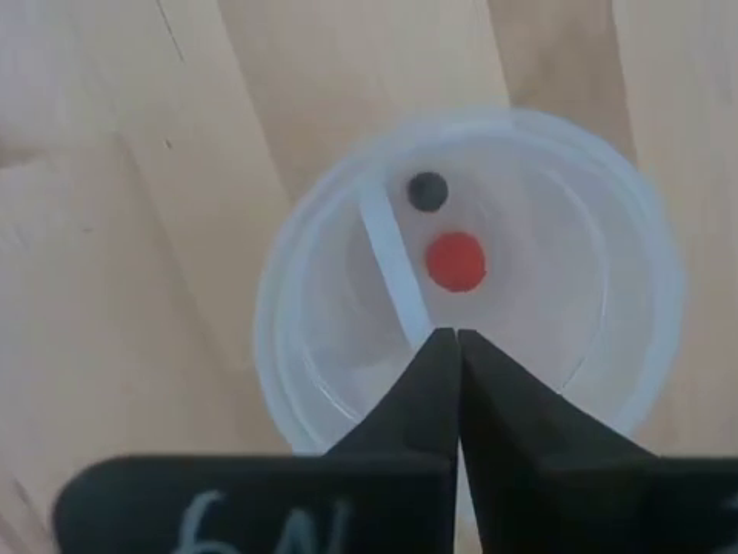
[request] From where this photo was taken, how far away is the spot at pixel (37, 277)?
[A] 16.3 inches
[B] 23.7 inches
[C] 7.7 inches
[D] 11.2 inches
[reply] [C]
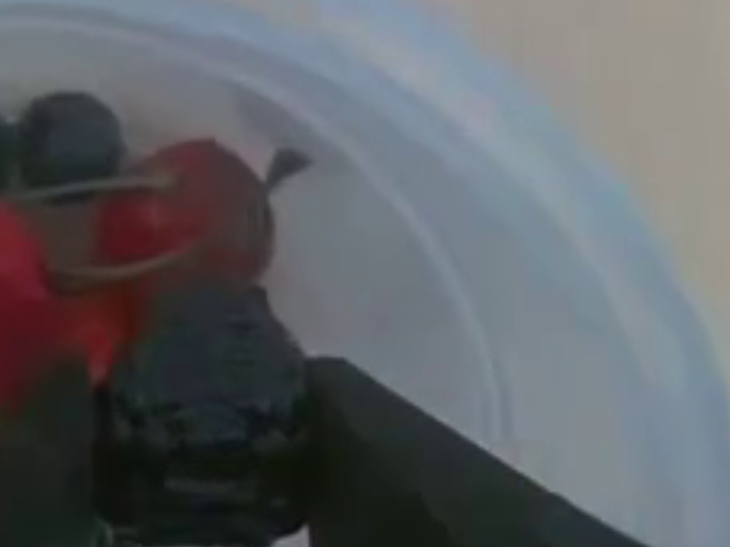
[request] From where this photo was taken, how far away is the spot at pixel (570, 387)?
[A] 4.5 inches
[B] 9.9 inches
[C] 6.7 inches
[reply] [C]
